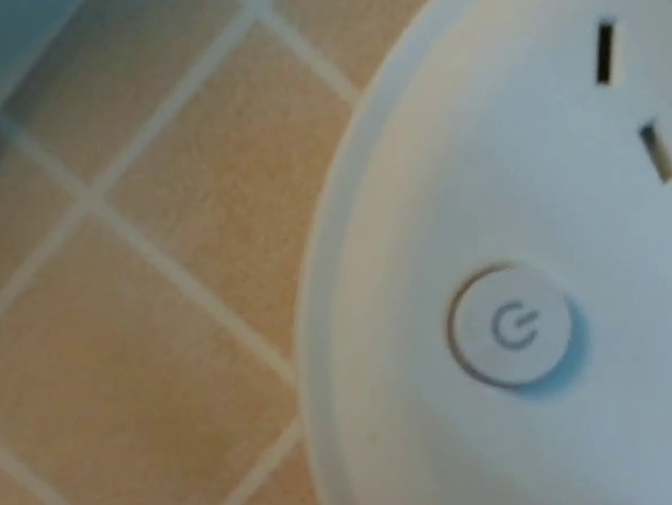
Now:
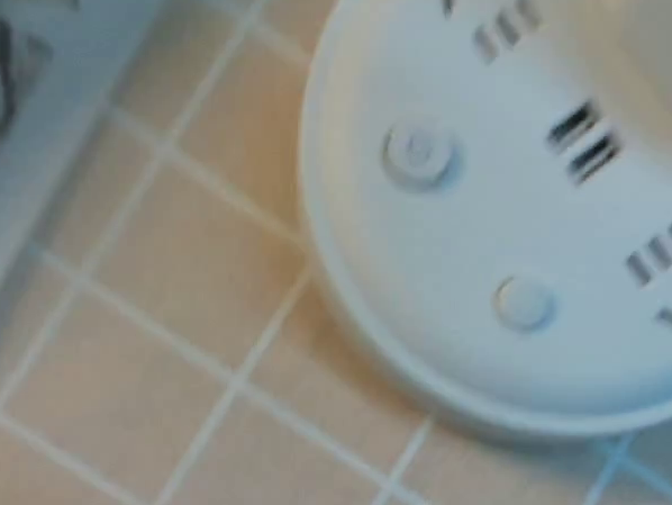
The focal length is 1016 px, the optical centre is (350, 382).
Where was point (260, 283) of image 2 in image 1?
[217, 435]
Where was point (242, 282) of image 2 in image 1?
[188, 430]
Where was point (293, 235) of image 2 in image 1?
[284, 364]
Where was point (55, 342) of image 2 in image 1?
out of view
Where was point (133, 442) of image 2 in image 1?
out of view
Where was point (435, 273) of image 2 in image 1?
out of view
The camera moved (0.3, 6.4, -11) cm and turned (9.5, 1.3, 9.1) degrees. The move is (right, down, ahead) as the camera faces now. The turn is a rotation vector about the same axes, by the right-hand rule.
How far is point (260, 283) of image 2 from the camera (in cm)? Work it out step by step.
In image 1: (217, 435)
Lens distortion: small
Without the rotation = (217, 435) rotated by (-9.5, -1.3, -9.1) degrees = (214, 630)
Shift in y = 630 − 283 = 347 px
Pixels from centre = 630 − 382 = 248 px
Depth = (focal length × move down − pixels from centre × move ahead) ÷ shift = (1016 × 6.4 − 248 × (-11)) ÷ 347 = (6502.4 − (-2728)) ÷ 347 = 9230.4 ÷ 347 = 26.6 cm
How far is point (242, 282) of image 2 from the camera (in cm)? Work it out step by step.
In image 1: (188, 430)
Lens distortion: small
Without the rotation = (188, 430) rotated by (-9.5, -1.3, -9.1) degrees = (184, 629)
Shift in y = 629 − 282 = 347 px
Pixels from centre = 629 − 382 = 247 px
Depth = (focal length × move down − pixels from centre × move ahead) ÷ shift = (1016 × 6.4 − 247 × (-11)) ÷ 347 = (6502.4 − (-2717)) ÷ 347 = 9219.4 ÷ 347 = 26.6 cm
